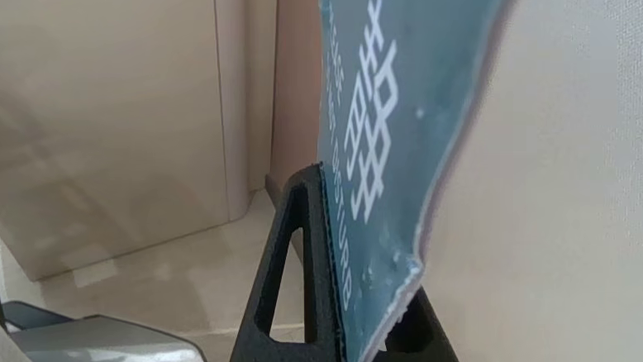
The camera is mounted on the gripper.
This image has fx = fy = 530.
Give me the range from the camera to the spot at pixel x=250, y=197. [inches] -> 42.8 in
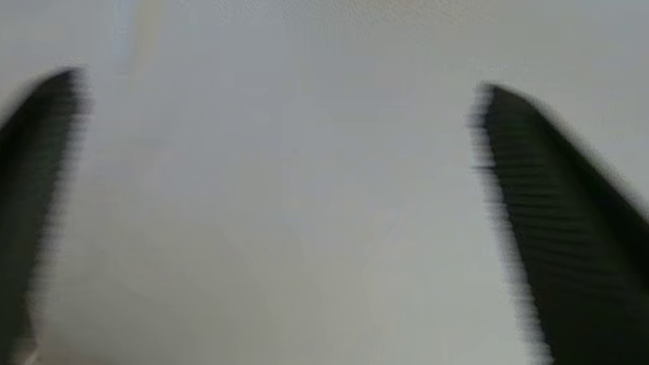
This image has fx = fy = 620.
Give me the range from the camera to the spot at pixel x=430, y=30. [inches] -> 10.3 in
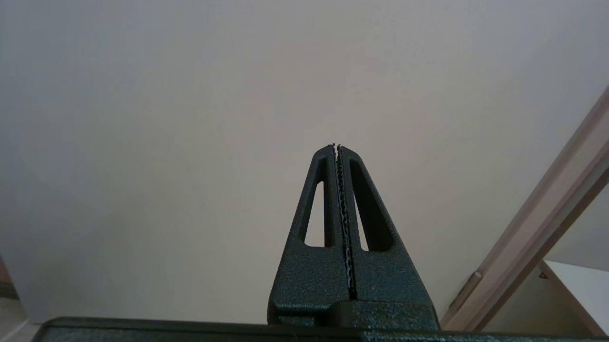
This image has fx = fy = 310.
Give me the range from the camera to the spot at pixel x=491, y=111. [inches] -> 17.8 in
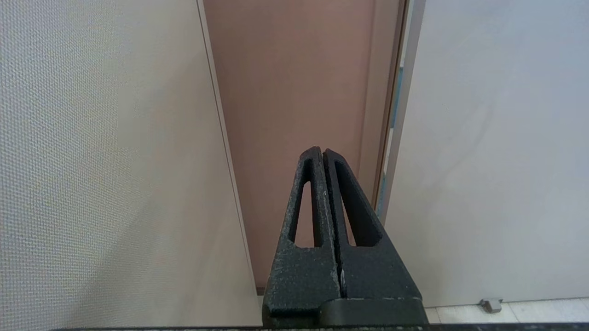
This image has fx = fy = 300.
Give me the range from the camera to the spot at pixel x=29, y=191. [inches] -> 5.9 in
